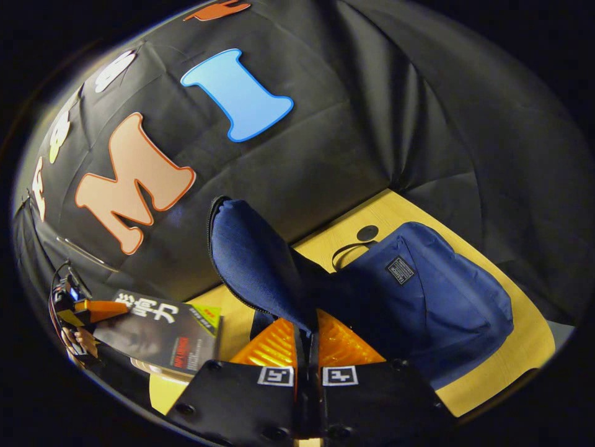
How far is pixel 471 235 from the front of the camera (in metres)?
0.506

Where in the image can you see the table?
[509, 354]

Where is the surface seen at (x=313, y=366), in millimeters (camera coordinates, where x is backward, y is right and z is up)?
(-69, 6, -75)

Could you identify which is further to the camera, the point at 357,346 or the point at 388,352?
the point at 388,352

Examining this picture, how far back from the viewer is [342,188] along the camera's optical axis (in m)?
0.498

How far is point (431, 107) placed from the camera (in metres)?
0.357

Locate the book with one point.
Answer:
[162,332]

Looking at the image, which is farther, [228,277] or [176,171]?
[176,171]

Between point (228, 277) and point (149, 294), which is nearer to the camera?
point (228, 277)

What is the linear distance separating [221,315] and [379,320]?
0.467 metres

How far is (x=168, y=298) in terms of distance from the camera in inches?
24.77

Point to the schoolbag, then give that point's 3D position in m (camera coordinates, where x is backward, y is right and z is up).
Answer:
(440, 298), at (-0.181, 0.175, -0.103)

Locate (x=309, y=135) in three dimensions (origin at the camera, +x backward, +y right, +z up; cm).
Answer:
(-40.5, 2.4, 22.3)

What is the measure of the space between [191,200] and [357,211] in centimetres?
45.6

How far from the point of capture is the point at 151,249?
1.550 ft

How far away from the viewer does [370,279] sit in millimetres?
273

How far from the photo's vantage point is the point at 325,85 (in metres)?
0.343

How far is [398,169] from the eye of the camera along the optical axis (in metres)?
0.487

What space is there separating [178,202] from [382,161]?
534mm

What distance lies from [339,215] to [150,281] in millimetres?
711
